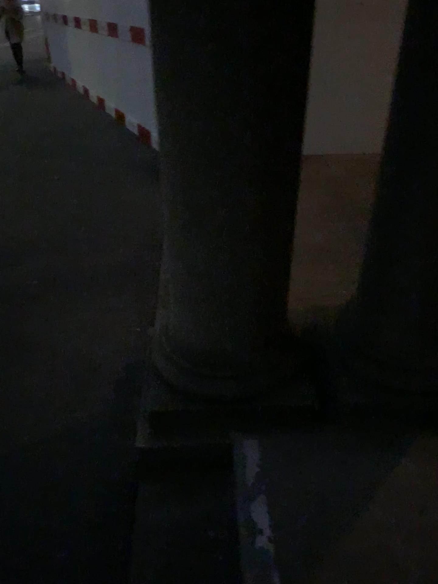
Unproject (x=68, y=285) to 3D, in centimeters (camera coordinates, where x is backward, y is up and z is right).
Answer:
(-284, 0, -88)

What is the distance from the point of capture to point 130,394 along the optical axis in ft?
6.68

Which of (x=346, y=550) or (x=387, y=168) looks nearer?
(x=346, y=550)

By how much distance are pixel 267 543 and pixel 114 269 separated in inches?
78.6

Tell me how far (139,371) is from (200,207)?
1.06 m

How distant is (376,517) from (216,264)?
0.86m

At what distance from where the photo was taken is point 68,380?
2.13 meters

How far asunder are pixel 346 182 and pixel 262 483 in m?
2.58

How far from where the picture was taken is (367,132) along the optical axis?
398 centimetres

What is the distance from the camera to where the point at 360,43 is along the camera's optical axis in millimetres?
3654

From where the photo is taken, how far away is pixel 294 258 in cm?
263

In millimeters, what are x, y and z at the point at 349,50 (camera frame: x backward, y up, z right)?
(-3658, 1782, 991)

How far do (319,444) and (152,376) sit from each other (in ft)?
2.01

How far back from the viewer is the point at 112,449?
5.89 feet

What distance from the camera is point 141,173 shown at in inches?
180

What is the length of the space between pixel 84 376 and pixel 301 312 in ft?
3.27

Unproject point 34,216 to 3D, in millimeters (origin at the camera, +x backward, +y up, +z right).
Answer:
(-3707, 529, -1410)

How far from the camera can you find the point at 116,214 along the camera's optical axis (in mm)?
3693

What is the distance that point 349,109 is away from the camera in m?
3.89
